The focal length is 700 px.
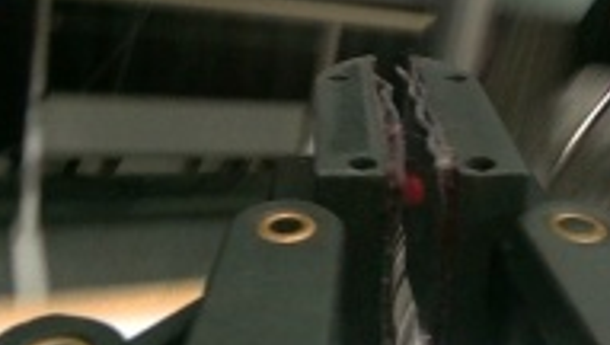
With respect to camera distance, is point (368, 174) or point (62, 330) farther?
point (368, 174)

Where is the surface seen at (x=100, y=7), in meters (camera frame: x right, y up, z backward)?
(-0.537, 0.434, -1.801)

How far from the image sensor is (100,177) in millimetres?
2015

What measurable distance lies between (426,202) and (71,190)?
2.00 metres

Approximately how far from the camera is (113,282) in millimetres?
1677

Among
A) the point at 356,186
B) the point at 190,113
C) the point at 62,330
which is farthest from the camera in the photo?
the point at 190,113

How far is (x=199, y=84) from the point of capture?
2.00 metres

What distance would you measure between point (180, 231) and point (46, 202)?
0.38m

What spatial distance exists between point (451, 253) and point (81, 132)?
169.0 centimetres

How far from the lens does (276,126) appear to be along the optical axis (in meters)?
1.88

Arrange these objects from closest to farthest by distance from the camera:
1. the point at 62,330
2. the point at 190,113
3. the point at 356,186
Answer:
the point at 62,330 < the point at 356,186 < the point at 190,113

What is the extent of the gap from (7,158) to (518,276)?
6.825ft

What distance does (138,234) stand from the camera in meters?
1.88

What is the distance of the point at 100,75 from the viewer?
187.8 cm

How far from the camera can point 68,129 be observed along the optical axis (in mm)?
1659

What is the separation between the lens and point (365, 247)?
83 millimetres

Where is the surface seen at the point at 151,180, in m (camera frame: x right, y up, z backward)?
(-0.459, -0.019, -2.114)

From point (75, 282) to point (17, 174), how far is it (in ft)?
1.71

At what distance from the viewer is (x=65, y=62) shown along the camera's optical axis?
182.7 cm

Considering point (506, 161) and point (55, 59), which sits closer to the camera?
point (506, 161)

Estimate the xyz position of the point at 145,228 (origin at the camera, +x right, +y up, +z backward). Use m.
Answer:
(-0.428, -0.145, -1.904)

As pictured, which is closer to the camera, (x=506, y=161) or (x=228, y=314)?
(x=228, y=314)
